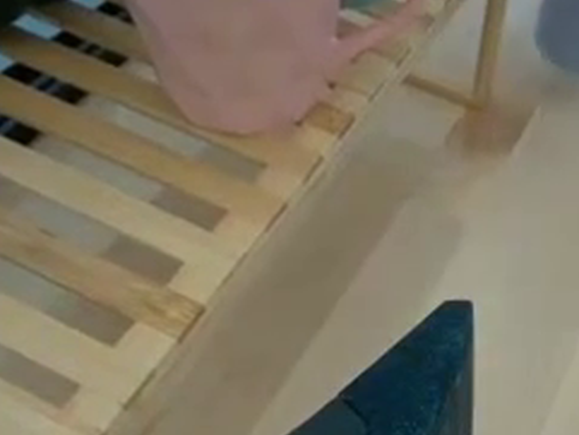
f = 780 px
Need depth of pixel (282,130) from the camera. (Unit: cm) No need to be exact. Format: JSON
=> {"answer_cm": 34}
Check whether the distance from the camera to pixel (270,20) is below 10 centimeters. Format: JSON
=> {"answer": false}
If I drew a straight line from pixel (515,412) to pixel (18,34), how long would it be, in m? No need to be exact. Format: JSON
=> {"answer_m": 0.31}
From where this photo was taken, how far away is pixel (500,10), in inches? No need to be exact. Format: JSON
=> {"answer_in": 20}
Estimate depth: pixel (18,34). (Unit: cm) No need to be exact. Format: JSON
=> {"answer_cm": 38}
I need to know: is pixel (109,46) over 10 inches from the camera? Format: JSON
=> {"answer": true}
